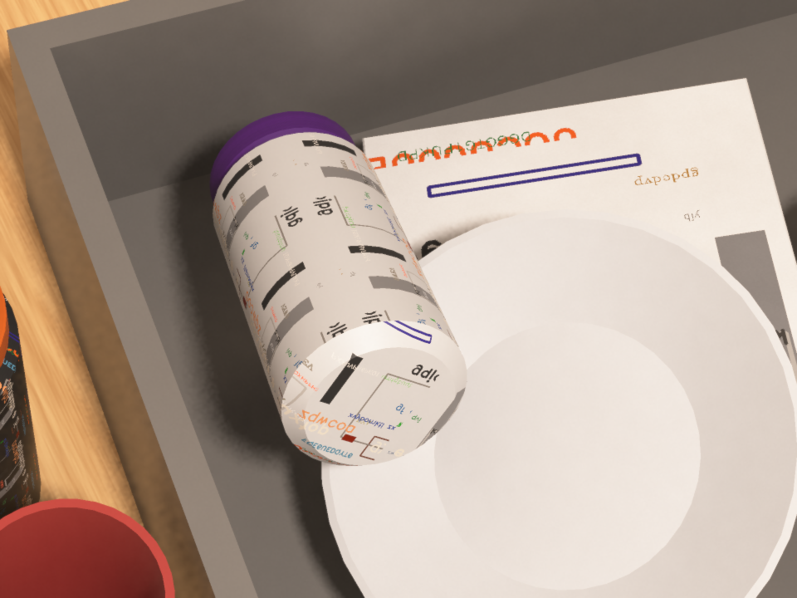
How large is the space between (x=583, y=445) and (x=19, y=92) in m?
0.250

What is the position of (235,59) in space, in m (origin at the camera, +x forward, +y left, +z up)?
(0.711, 0.065, 0.095)

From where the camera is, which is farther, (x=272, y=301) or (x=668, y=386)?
(x=668, y=386)

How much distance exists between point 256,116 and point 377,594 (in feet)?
0.733

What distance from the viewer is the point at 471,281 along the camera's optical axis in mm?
658

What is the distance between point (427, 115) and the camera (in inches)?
31.75

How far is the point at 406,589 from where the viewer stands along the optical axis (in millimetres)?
636

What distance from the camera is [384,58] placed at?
75.3 cm

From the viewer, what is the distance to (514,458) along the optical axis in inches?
25.61

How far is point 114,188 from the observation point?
759 mm

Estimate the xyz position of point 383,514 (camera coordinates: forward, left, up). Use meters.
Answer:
(0.648, 0.006, -0.078)

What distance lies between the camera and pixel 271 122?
2.146ft

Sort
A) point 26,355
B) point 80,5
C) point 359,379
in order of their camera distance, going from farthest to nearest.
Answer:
point 80,5 → point 26,355 → point 359,379

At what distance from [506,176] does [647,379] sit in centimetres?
12.8

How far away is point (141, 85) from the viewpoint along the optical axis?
2.301 feet

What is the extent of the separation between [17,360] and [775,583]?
31.9 cm

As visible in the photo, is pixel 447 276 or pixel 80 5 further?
pixel 80 5
